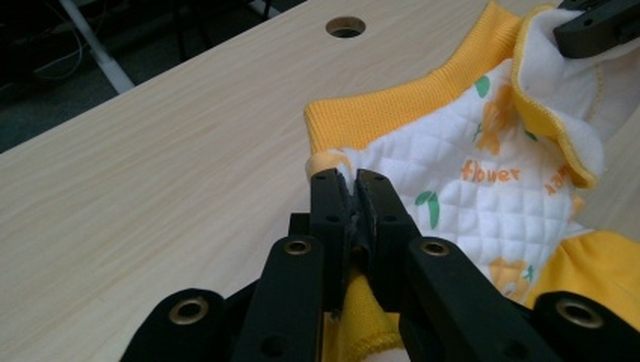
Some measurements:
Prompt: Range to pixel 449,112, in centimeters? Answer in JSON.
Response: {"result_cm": 11.7}

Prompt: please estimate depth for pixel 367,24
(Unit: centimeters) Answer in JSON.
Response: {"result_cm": 40.8}

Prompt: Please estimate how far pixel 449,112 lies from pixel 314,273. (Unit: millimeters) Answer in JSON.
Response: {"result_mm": 84}

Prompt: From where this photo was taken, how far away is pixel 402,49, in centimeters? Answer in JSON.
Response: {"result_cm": 37.6}

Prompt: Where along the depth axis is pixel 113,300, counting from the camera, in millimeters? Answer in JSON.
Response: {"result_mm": 225}

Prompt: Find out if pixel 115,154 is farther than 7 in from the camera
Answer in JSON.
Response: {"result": true}

